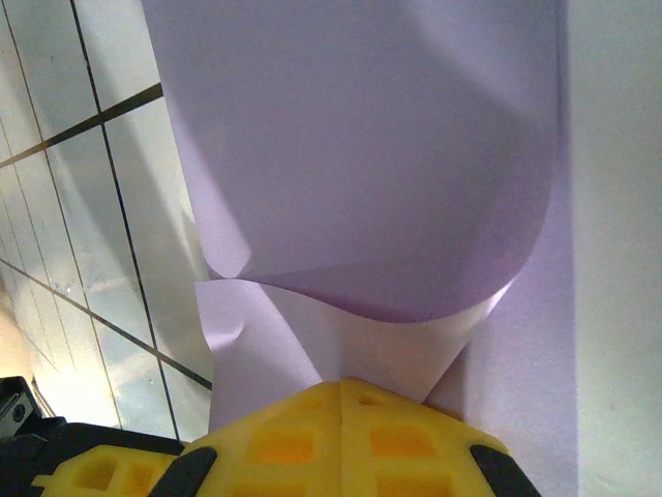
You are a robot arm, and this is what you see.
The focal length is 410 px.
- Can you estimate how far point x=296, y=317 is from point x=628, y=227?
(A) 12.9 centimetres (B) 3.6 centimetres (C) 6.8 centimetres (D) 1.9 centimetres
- (C)
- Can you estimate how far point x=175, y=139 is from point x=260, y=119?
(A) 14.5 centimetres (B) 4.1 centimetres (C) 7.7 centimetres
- (B)
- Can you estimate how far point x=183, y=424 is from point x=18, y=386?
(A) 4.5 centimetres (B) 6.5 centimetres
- (B)
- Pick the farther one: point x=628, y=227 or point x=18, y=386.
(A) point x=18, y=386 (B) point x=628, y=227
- (A)
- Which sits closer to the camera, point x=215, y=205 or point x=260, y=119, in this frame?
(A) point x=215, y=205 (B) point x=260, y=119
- (B)
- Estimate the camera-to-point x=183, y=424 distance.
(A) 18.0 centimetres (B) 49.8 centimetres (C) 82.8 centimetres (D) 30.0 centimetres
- (A)
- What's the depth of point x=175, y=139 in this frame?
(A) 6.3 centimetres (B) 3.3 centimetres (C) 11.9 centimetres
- (C)
